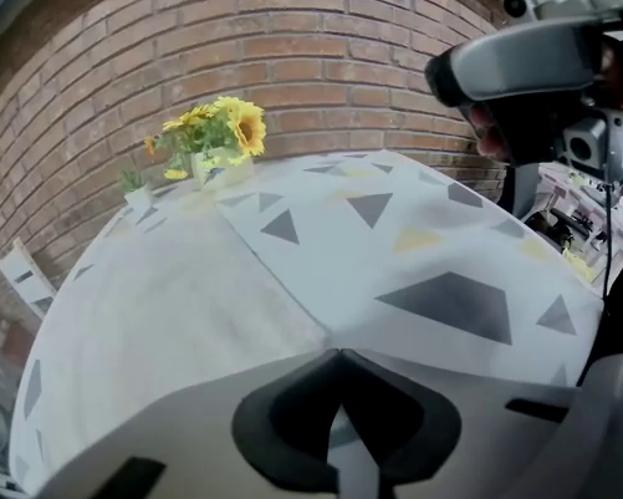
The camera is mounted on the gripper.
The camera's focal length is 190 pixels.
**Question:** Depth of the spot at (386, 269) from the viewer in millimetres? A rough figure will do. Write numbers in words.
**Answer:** one hundred sixty millimetres

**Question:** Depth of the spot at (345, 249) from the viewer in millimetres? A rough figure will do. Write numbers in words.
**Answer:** one hundred eighty-six millimetres

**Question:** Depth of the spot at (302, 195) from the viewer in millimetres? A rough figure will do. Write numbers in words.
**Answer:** two hundred ninety millimetres

